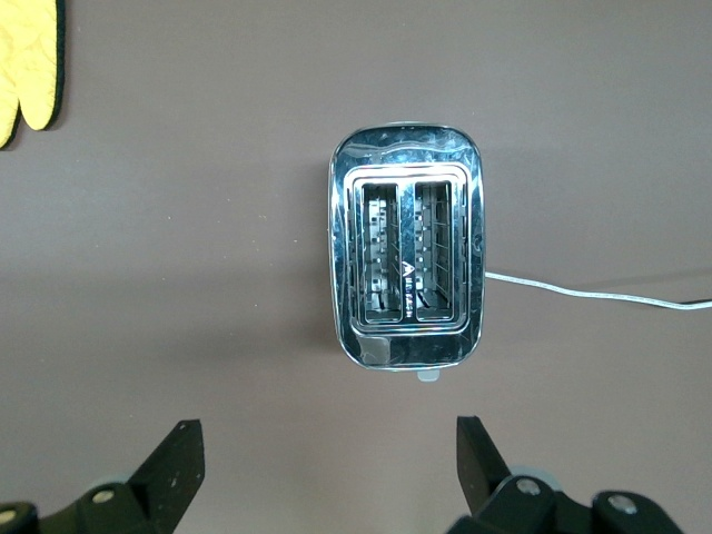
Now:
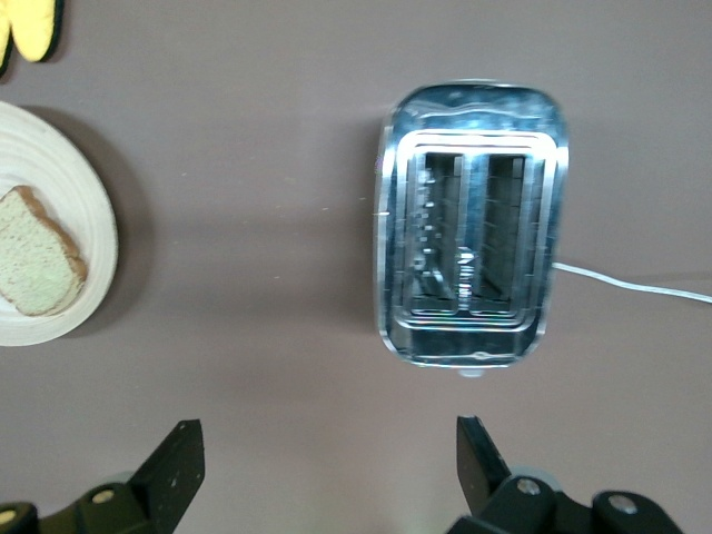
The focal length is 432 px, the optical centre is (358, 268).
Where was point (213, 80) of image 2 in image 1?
[191, 136]
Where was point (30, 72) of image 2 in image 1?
[34, 139]
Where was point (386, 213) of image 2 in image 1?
[334, 237]
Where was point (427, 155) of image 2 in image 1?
[365, 186]
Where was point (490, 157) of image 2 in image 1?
[418, 184]
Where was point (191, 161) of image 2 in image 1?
[175, 207]
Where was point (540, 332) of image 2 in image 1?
[481, 333]
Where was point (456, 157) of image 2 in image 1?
[395, 187]
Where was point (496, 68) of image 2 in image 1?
[436, 110]
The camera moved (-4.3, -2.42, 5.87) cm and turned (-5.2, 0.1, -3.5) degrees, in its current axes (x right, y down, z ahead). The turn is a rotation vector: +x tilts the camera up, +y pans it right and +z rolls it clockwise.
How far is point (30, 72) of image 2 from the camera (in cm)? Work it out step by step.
Same point in image 1: (34, 139)
Lens distortion: small
Without the rotation = (34, 139) rotated by (5.2, -0.1, 3.5) degrees = (32, 74)
Shift in x = 32 − 30 = 2 px, too small to triangulate
Depth ≈ 51.8 cm
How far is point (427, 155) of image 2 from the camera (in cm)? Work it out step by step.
Same point in image 1: (365, 186)
Lens distortion: small
Without the rotation = (365, 186) rotated by (5.2, -0.1, 3.5) degrees = (371, 145)
Shift in x = 371 − 427 = -56 px
Pixels from centre = 371 − 358 = 13 px
Depth = (focal length × move right − pixels from centre × move ahead) ÷ shift = (432 × (-4.3) − 13 × 5.87) ÷ (-56) = (-1857.6 − 76.31) ÷ (-56) = -1933.91 ÷ (-56) = 34.5 cm
